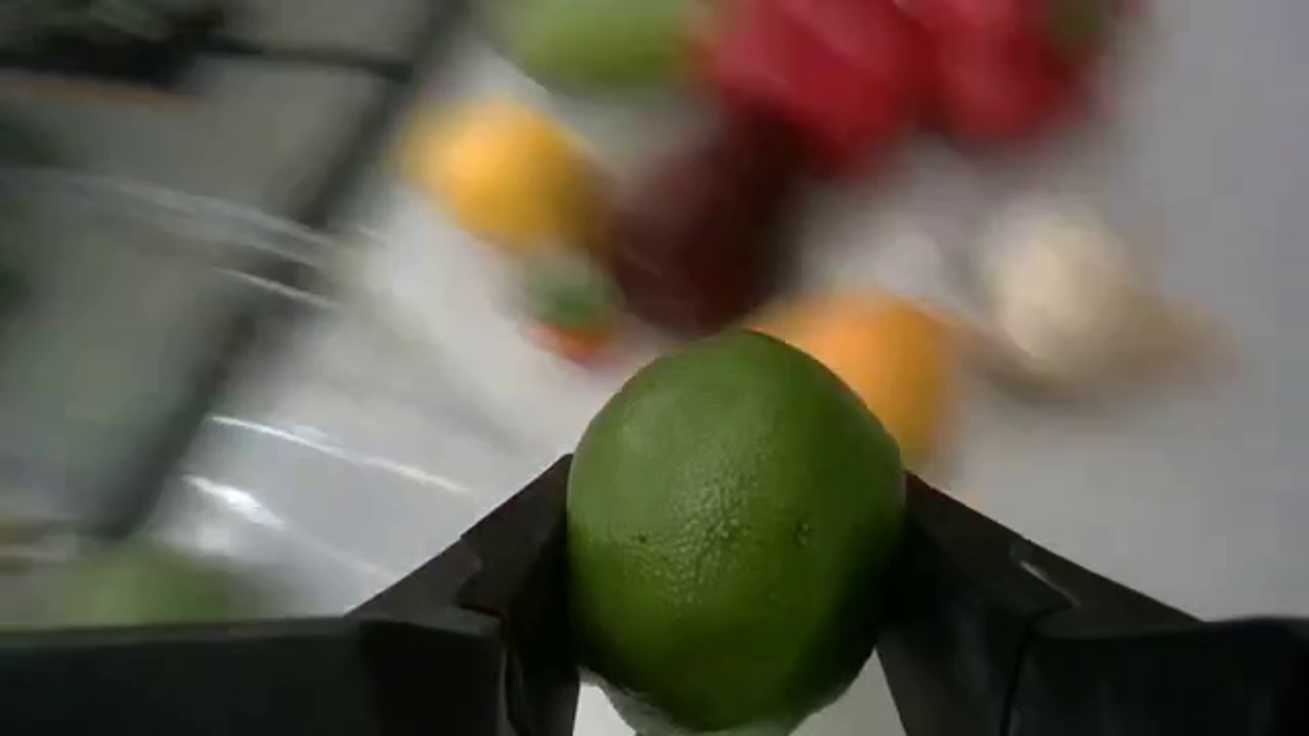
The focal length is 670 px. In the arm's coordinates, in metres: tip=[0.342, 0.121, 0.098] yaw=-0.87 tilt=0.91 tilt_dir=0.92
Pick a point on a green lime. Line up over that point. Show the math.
Green lime: at (731, 528)
Where the gripper would land: (722, 491)
Error right in the picture ≈ 0.007 m
Error up in the picture ≈ -0.016 m
Picture right, in the arm's axes = (cos(yaw), sin(yaw)) = (cos(-0.87), sin(-0.87)) = (0.645, -0.764)
Picture up, in the arm's axes = (-sin(yaw), cos(yaw)) = (0.764, 0.645)
Move = error right × picture right + error up × picture up = 0.007 × (0.645, -0.764) + (-0.016) × (0.764, 0.645) = (-0.008, -0.016) m
Goal = tip + move = (0.342, 0.121) + (-0.008, -0.016) = (0.334, 0.105) m
Distance to move = √((-0.008)² + (-0.016)²) = 0.018 m
Lined up to begin with (within 0.02 m)? 0.018 < 0.02, so yes
